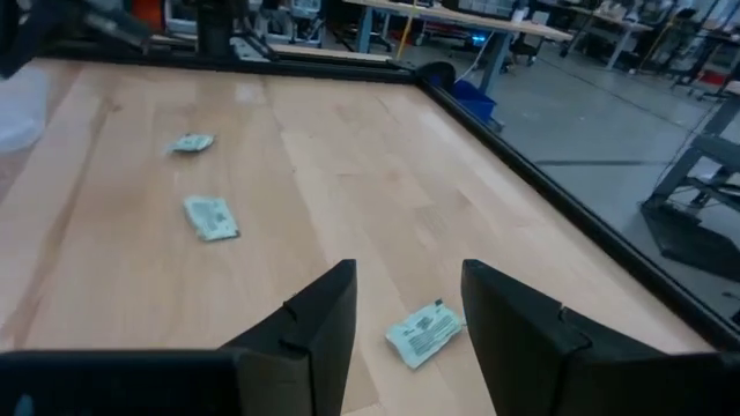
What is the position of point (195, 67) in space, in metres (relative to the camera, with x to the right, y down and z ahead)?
(-0.271, -0.219, 0.575)

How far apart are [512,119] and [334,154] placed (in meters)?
3.104

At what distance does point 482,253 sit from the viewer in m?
0.357

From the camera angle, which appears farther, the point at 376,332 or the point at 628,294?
the point at 628,294

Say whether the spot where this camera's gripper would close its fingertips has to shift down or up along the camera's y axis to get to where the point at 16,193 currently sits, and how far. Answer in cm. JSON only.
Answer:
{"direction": "up", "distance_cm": 3.1}

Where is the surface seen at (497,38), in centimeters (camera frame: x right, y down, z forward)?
(96.4, -130.5, 284.3)

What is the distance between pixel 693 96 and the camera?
472.6 cm

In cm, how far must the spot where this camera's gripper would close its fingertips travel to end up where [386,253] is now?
22.2

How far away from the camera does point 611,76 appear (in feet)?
16.789

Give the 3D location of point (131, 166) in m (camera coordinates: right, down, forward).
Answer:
(-0.229, -0.041, 0.355)

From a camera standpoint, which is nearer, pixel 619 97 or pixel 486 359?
pixel 486 359

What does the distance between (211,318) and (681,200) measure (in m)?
3.093

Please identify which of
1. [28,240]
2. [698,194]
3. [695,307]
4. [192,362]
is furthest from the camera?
[698,194]

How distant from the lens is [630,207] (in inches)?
91.81

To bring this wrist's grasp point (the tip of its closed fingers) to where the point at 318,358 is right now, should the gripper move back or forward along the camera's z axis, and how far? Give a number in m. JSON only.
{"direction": "back", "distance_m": 0.046}

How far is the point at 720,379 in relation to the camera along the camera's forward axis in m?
0.036

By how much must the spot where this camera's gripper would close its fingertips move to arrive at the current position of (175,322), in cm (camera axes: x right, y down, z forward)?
(-13.6, 5.4, 12.8)

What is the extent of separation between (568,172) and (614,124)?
162.6cm

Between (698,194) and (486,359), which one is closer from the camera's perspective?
(486,359)

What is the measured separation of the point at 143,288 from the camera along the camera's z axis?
253 millimetres

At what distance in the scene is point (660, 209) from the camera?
2354mm

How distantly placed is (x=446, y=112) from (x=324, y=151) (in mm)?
286

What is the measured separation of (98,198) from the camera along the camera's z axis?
1.024ft

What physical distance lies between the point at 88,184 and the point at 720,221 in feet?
10.643

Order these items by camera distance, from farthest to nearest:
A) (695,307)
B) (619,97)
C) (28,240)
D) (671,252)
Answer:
(619,97), (671,252), (695,307), (28,240)

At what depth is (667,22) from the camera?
4.562 meters

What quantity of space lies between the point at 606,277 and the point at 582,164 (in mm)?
2737
